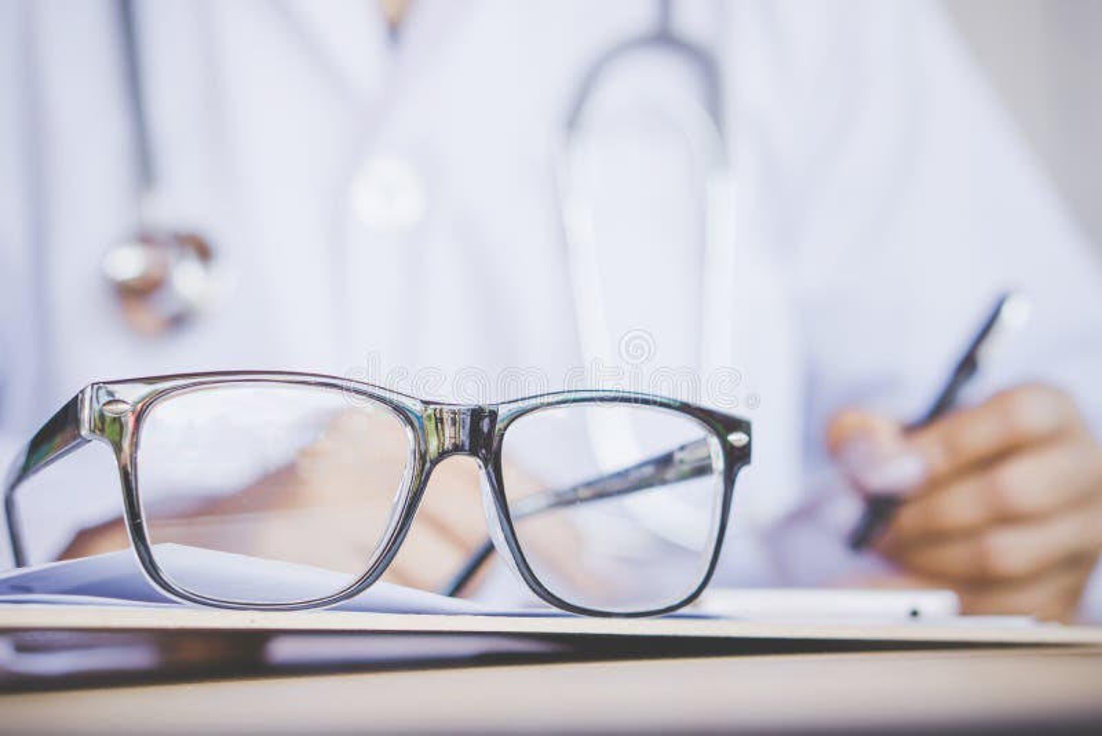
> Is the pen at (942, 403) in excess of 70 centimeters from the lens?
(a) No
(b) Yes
(a) No
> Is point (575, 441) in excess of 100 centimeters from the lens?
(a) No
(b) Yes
(a) No
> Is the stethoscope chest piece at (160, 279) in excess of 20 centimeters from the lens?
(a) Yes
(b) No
(a) Yes
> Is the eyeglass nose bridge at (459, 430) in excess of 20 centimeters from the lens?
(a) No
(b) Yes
(b) Yes
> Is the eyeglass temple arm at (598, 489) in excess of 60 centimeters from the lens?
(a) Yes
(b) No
(b) No
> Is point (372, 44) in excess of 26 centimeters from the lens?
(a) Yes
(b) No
(a) Yes
